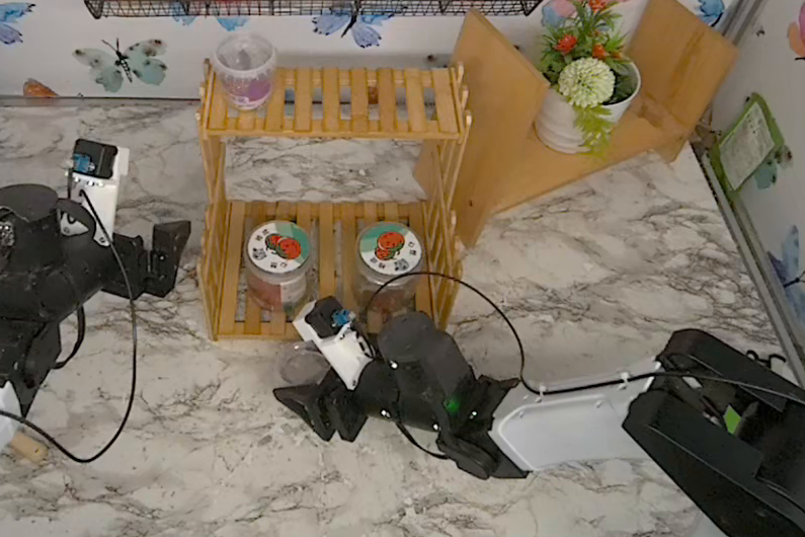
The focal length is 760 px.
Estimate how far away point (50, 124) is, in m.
1.22
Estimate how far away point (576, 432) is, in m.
0.58
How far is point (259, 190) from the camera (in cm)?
112.1
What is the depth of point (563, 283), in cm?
102.1
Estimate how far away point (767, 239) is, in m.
1.11
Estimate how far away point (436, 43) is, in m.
0.97
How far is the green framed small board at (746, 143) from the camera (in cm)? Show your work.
Edge pixels: (718, 171), (775, 115)
Real size ≈ 12.0 cm
Apparent size = √((775 − 718)² + (171 − 115)²) = 80 px
Distance from the camera = focal length × real size ÷ apparent size = 760 × 12.0 ÷ 80 = 114.0 cm
